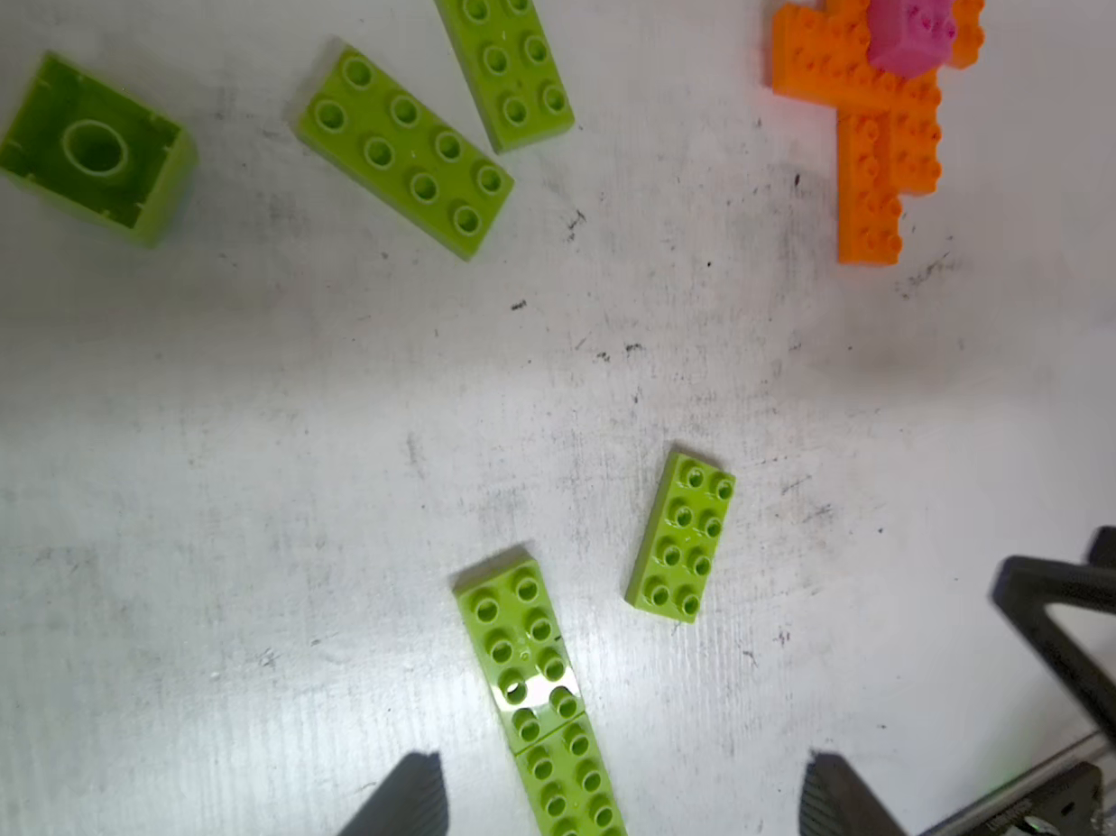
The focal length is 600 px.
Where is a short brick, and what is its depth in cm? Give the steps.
Position in the image: (682, 537)
Opposite edges: (659, 615), (706, 462)
Size in the image = √((706 - 659)² + (615 - 462)²) = 160 px
Physical size ≈ 6.2 cm
Depth = focal length · physical size / size in the image = 600 · 6.2 / 160 = 23.2 cm
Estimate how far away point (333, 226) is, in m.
0.199
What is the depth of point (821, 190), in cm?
29.0
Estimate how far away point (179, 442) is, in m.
0.184
